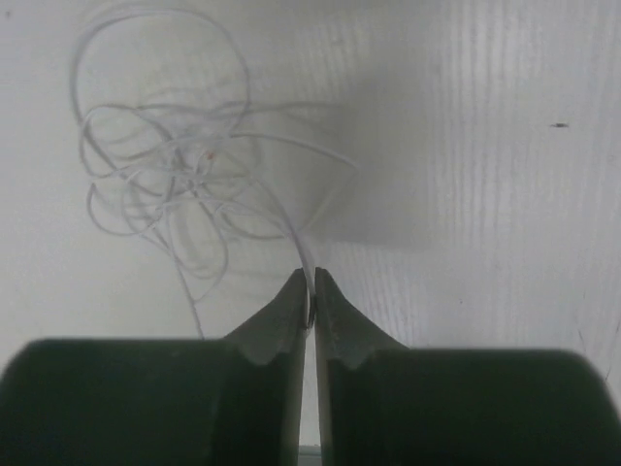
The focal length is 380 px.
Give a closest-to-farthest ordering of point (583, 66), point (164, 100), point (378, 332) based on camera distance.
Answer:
point (378, 332) < point (583, 66) < point (164, 100)

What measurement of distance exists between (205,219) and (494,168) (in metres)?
0.124

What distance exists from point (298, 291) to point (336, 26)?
9.2 centimetres

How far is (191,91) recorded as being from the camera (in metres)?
0.150

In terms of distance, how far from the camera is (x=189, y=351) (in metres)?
0.034

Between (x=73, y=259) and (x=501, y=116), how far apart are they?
0.702 ft

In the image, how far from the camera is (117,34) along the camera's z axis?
14.5cm

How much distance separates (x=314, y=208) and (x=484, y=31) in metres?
0.088

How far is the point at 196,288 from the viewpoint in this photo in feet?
0.640

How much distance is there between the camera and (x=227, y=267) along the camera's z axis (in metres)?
0.185

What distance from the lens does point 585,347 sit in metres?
0.170

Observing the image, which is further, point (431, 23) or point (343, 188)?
point (343, 188)

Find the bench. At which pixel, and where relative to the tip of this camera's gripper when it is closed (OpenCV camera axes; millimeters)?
(485, 147), offset (66, -51, -10)

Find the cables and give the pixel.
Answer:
[194, 160]

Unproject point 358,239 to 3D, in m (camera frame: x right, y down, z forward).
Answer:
(0.021, 0.001, 0.166)

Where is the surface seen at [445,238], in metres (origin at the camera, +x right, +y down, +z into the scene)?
(0.056, 0.000, 0.159)

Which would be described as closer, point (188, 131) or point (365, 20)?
point (365, 20)

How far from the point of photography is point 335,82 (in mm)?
139

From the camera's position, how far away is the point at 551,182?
14.1 cm
